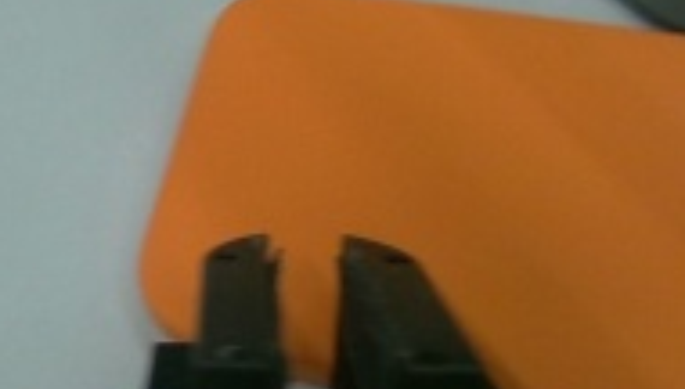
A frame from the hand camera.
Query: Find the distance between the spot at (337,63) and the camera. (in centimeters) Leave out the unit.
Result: 14.7
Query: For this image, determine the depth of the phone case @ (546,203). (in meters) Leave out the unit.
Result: 0.135
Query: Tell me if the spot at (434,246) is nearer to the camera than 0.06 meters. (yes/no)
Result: no
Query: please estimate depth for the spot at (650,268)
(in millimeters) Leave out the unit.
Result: 130
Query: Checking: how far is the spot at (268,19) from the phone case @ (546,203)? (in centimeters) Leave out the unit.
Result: 6.1
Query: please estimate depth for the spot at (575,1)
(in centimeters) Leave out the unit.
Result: 17.0
